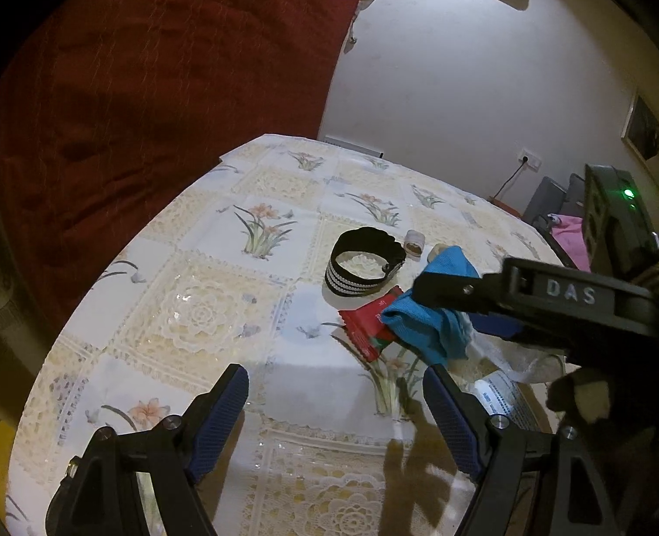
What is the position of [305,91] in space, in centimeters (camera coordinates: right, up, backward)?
(-12.0, 84.2, -107.2)

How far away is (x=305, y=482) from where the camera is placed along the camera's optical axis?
9.6cm

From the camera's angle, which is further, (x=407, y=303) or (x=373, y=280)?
(x=373, y=280)

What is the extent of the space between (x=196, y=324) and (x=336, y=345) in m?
0.088

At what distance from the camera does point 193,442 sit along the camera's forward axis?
0.194 ft

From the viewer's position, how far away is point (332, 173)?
0.370m

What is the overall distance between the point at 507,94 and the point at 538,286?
6.217 feet

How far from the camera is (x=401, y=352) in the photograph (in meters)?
0.168

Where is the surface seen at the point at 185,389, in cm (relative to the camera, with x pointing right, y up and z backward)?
(-7.7, -6.1, -11.6)

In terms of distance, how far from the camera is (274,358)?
0.474ft

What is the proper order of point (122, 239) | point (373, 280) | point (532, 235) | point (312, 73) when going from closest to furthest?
point (373, 280) < point (122, 239) < point (532, 235) < point (312, 73)

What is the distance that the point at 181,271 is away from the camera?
17.4cm

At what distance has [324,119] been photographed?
162.2 cm

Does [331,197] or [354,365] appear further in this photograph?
[331,197]

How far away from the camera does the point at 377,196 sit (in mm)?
347

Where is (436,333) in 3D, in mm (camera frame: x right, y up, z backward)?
(64, -38, -149)

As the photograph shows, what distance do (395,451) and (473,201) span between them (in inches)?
19.60

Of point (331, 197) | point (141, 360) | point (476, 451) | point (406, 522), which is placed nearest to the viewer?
point (476, 451)

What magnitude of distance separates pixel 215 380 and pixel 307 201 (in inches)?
8.39

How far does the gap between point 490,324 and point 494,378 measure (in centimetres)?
5.1

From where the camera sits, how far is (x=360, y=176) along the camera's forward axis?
387 millimetres

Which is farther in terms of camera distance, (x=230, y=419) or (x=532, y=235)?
(x=532, y=235)
